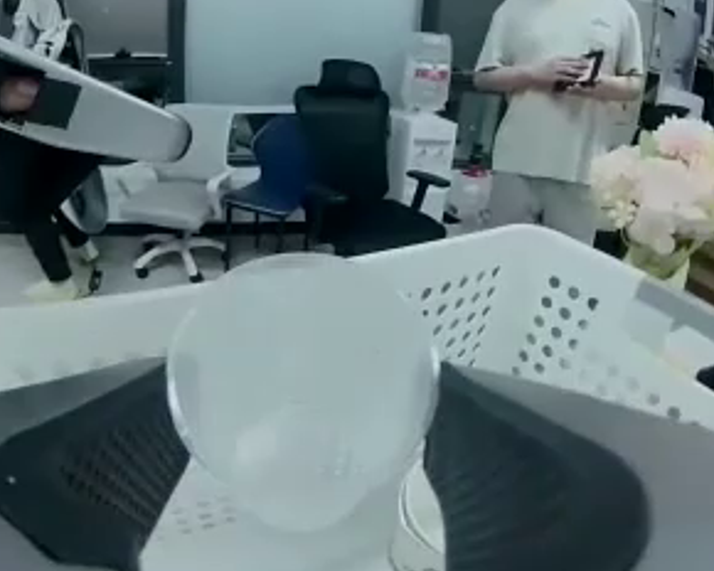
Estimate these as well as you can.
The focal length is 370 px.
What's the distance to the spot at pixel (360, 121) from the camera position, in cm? approximately 159.2 cm
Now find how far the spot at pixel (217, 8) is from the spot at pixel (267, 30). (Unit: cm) approximately 34.9 cm
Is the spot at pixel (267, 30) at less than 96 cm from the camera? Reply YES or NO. NO
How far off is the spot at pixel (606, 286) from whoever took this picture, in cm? approximately 21.6 cm
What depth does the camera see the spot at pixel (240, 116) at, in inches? approximately 87.0 in
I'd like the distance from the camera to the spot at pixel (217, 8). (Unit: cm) approximately 175.7 cm
